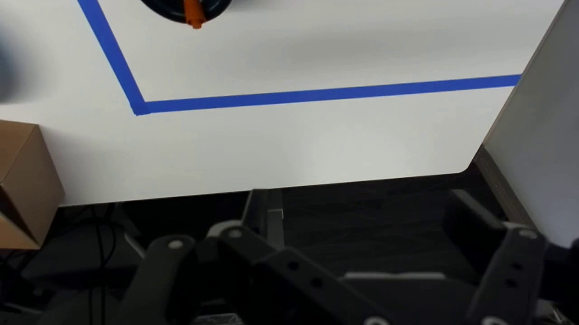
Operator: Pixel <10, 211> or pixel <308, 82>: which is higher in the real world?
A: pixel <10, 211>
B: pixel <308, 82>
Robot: A: pixel <10, 211>
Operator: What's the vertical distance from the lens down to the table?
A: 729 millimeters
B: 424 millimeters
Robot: B: 424 millimeters
